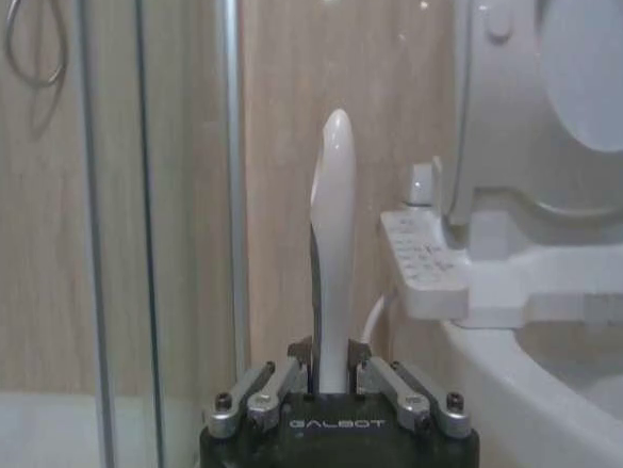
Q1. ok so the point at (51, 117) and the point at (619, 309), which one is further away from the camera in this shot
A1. point at (51, 117)

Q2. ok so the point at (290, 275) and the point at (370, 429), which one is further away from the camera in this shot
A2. point at (290, 275)

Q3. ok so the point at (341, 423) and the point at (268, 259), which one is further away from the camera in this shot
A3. point at (268, 259)

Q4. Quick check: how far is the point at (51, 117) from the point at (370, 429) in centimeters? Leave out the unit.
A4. 107.9

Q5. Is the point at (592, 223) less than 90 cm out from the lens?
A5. yes

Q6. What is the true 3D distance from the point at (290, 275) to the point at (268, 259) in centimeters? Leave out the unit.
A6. 6.6

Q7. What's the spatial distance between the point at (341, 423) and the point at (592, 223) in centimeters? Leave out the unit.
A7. 56.4

